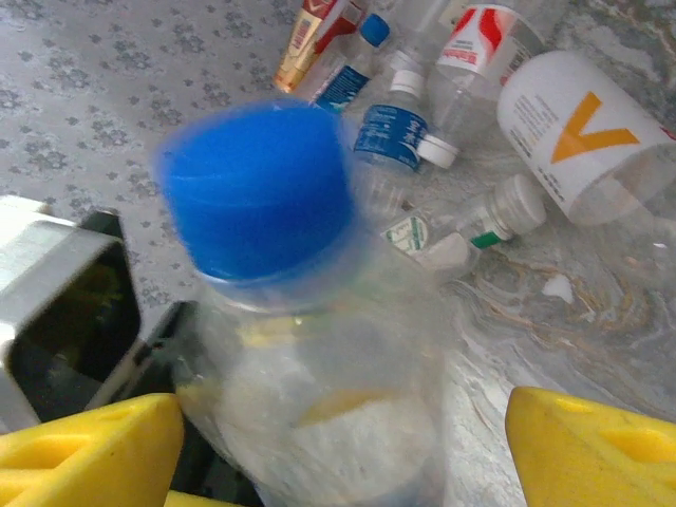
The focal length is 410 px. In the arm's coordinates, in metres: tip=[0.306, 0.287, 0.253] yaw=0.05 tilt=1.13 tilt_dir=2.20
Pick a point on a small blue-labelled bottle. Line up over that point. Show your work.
Small blue-labelled bottle: pixel (391, 131)
Where the gripper would land: (659, 418)
Gap right in the picture: about -0.122 m
Gap up in the picture: about 0.250 m
Picture right, in the arm's axes = (cos(yaw), sin(yaw)) = (cos(0.05), sin(0.05)) = (0.999, 0.050)
Picture up, in the arm's axes = (-sin(yaw), cos(yaw)) = (-0.050, 0.999)
Move = gap right * picture right + gap up * picture up = -0.122 * (0.999, 0.050) + 0.250 * (-0.050, 0.999) = (-0.134, 0.244) m
New position = tip + move = (0.306, 0.287) + (-0.134, 0.244) = (0.172, 0.531) m
Length of the move = sqrt((-0.134)^2 + 0.244^2) = 0.278 m
Already lined up (within 0.02 m)? 0.278 >= 0.02, so no
